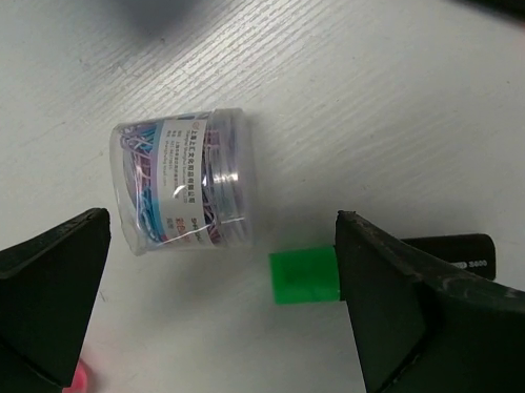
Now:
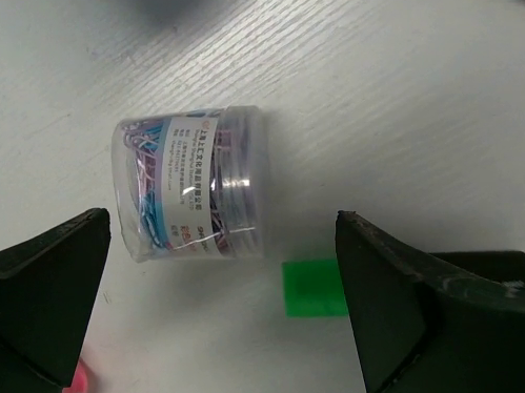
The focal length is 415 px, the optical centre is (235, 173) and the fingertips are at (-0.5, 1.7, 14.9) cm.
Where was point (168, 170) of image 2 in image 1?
[163, 168]
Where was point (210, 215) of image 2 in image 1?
[202, 208]
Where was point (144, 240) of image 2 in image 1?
[141, 234]
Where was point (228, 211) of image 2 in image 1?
[219, 204]
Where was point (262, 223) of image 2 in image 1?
[250, 213]
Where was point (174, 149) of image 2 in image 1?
[167, 149]
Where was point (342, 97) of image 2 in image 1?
[319, 99]
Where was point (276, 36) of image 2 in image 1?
[256, 45]
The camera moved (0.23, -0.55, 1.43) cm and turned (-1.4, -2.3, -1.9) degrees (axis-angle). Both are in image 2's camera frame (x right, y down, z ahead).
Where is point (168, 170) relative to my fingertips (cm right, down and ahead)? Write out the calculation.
Same point in image 1: (163, 168)
Lens distortion: small
With the camera's turn undone = (163, 168) rotated by (1.4, 2.3, 1.9) degrees = (180, 156)
Parallax in y = 156 - 170 = -14 px
Pixels from centre = 156 - 173 = -17 px
Depth = (focal length * move down - pixels from centre * move ahead) / parallax = (415 * (-0.55) - (-17) * 1.43) / (-14) = (-228.25 - (-24.31)) / (-14) = -203.94 / (-14) = 14.6 cm
Right of the camera = (x - centre x) * depth / focal length = (168 - 235) * 14.6 / 415 = -2.4 cm
Down from the camera = (y - centre y) * depth / focal length = (170 - 173) * 14.6 / 415 = -0.1 cm
From the fingertips = (right, down, depth) - fingertips = (-2.4, -0.1, 14.6) - (-0.5, 1.7, 14.9) = (-1.9, -1.8, -0.3) cm
If I closed now, would that point be between the fingertips? maybe
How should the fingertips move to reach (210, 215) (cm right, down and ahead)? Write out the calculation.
Same point in image 1: (202, 208)
Lens distortion: small
With the camera's turn undone = (202, 208) rotated by (1.4, 2.3, 1.9) degrees = (218, 197)
Parallax in y = 197 - 215 = -18 px
Pixels from centre = 197 - 173 = 24 px
Depth = (focal length * move down - pixels from centre * move ahead) / parallax = (415 * (-0.55) - 24 * 1.43) / (-18) = (-228.25 - 34.32) / (-18) = -262.57 / (-18) = 14.6 cm
Right of the camera = (x - centre x) * depth / focal length = (210 - 235) * 14.6 / 415 = -0.9 cm
Down from the camera = (y - centre y) * depth / focal length = (215 - 173) * 14.6 / 415 = 1.5 cm
From the fingertips = (right, down, depth) - fingertips = (-0.9, 1.5, 14.6) - (-0.5, 1.7, 14.9) = (-0.4, -0.2, -0.3) cm
If I closed now, would that point be between the fingertips? yes
